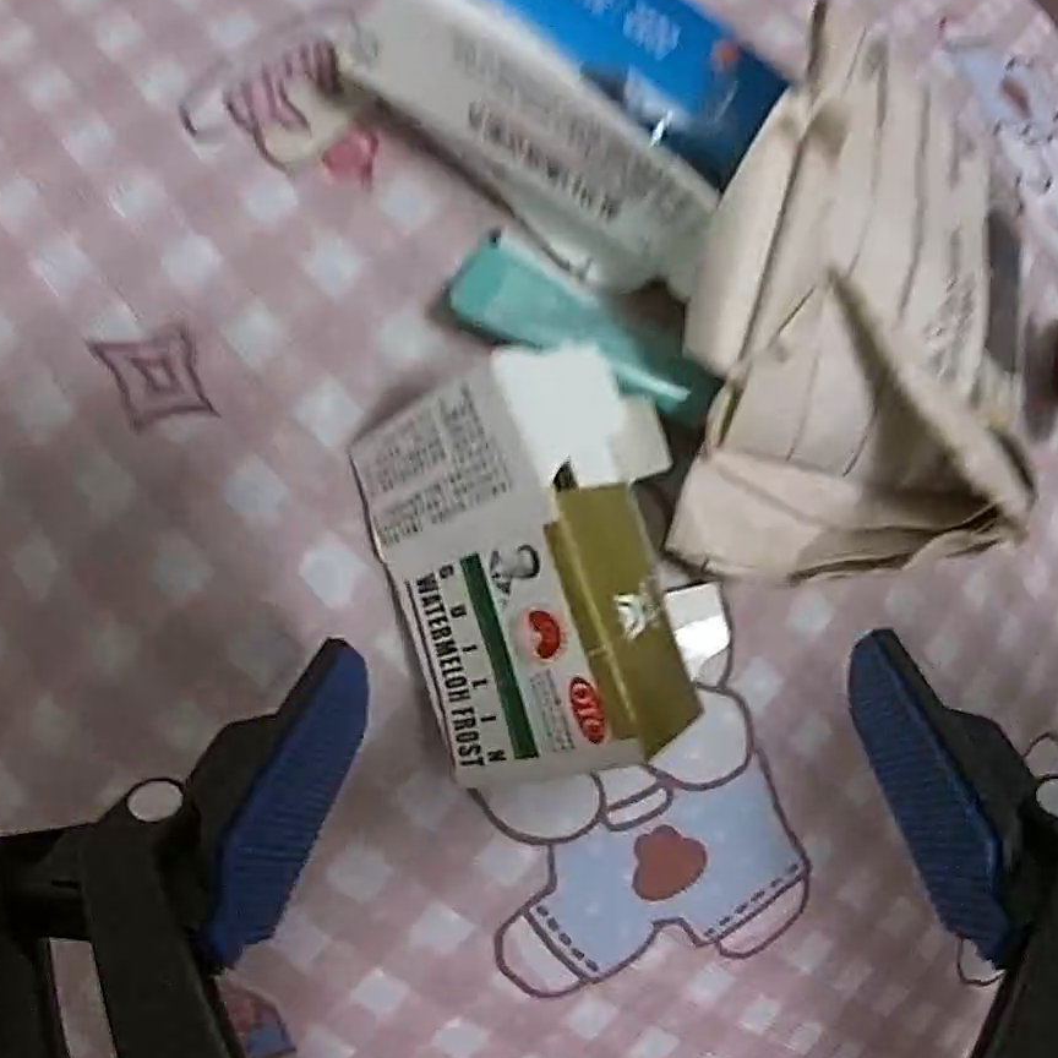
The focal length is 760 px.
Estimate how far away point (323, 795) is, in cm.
9.1
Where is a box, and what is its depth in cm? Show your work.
Pixel: (513, 545)
Edge pixels: (483, 364), (598, 768)
Size in pixels = √((598 - 483)² + (768 - 364)²) = 420 px
Physical size ≈ 7.5 cm
Depth = focal length · physical size / size in pixels = 760 · 7.5 / 420 = 13.6 cm
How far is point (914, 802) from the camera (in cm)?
8.6
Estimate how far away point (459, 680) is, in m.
0.14
